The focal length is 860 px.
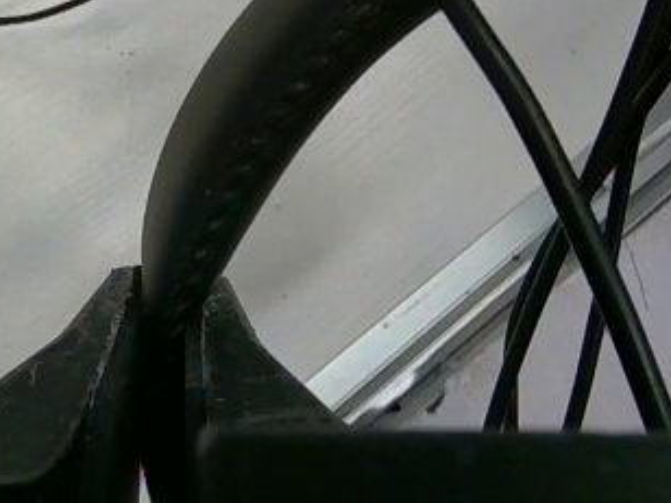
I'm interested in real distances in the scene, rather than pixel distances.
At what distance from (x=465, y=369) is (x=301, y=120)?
1.012 ft

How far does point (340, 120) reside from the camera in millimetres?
356

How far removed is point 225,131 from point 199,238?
14 millimetres

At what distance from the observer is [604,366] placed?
1.407 feet

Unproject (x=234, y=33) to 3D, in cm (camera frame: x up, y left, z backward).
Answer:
(2.9, 1.4, -11.2)

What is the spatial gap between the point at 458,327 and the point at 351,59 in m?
0.304

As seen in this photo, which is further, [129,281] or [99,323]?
[129,281]

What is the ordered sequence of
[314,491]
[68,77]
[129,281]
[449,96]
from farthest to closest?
[449,96], [68,77], [129,281], [314,491]

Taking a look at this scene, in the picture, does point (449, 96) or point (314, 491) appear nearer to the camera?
point (314, 491)

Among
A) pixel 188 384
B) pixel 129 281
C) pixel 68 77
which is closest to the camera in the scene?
pixel 188 384

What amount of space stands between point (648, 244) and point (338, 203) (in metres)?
0.160

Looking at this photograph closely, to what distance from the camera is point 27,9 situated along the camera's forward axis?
0.297 metres

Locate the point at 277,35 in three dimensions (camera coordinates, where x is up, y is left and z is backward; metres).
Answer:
(0.027, 0.007, -0.105)

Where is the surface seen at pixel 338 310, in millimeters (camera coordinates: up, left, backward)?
(-25, 0, -371)

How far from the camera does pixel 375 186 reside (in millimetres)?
368

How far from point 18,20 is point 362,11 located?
233 millimetres

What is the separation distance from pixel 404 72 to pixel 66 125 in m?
0.143

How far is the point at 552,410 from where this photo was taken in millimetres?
423

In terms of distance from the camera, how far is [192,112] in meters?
0.112

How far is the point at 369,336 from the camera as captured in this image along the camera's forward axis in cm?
38.0

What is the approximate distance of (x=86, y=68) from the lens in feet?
1.015

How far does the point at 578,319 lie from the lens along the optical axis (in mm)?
419

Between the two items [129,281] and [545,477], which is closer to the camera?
[545,477]
